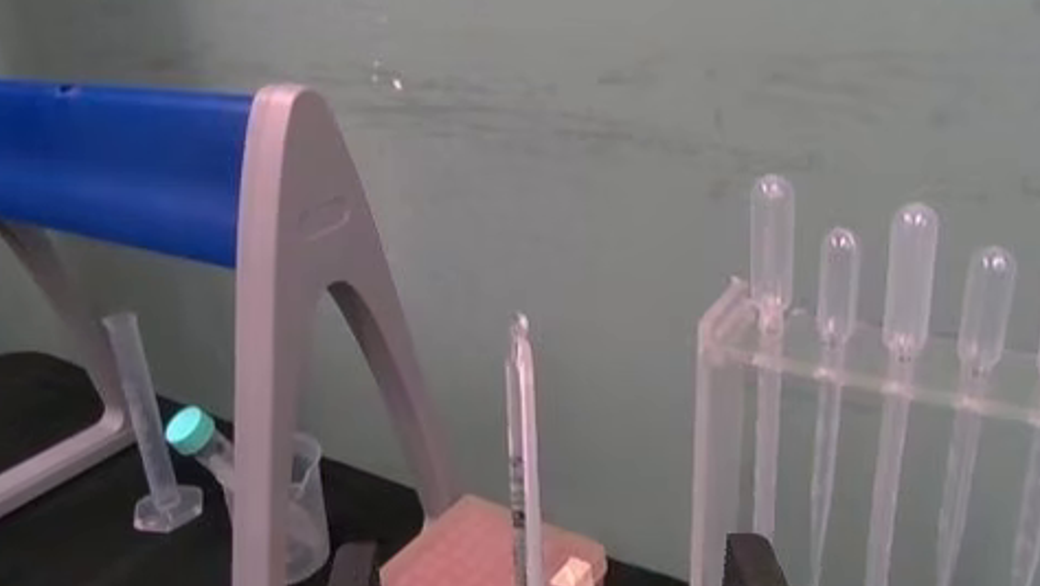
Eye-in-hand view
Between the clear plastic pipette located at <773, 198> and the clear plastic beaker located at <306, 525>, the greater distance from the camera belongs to the clear plastic beaker.
